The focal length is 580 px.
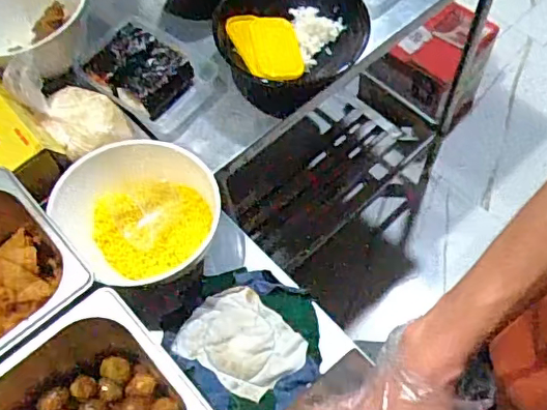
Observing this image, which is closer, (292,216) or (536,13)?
(292,216)

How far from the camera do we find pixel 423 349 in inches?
17.47

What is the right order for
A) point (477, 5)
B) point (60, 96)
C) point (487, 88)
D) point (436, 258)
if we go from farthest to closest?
point (487, 88) > point (436, 258) > point (477, 5) > point (60, 96)

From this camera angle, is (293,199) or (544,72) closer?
(293,199)

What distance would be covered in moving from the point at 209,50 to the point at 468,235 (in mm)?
1029

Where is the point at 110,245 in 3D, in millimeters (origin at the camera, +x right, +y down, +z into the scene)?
(-177, 44, 632)

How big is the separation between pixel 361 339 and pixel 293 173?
443 mm

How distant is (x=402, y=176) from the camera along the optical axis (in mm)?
1561

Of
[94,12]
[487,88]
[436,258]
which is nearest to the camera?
[94,12]

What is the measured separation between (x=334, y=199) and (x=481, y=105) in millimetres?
570

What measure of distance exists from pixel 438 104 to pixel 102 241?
1.09 meters

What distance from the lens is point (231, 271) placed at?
2.125 feet

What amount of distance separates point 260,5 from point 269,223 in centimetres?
77.6

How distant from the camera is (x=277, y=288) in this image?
24.85 inches

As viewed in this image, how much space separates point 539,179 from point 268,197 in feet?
2.56

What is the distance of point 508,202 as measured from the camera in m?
1.60

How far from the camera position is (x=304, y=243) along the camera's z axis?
58.91 inches

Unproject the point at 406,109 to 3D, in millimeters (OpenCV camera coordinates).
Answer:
(339, -244, 1488)

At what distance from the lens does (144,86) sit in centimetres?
74.9

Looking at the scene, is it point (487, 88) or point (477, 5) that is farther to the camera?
point (487, 88)

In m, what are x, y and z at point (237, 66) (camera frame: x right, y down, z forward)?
(-0.044, -0.169, 0.714)

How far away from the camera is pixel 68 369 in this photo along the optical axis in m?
0.54

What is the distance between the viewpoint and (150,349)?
484 millimetres
